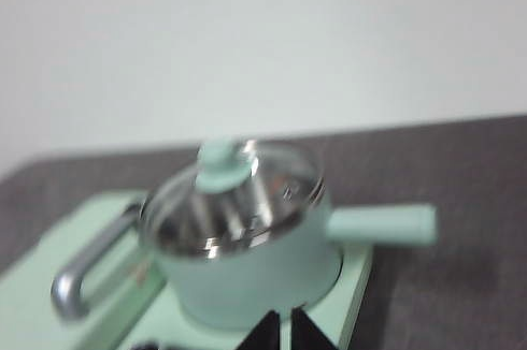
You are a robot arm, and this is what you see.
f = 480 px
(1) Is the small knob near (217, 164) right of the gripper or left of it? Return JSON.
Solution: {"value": "left"}
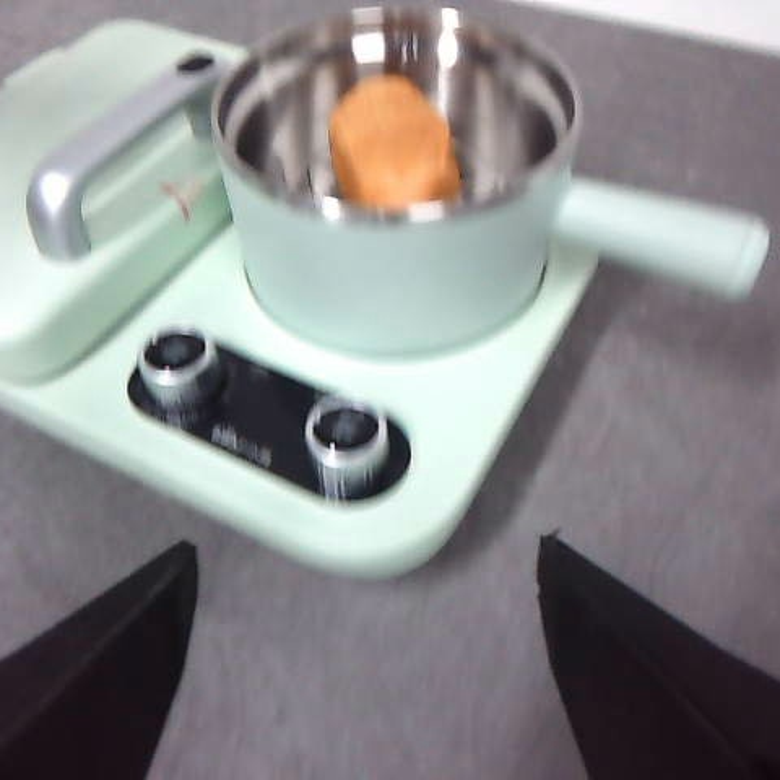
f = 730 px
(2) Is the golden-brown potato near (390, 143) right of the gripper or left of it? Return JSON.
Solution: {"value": "right"}
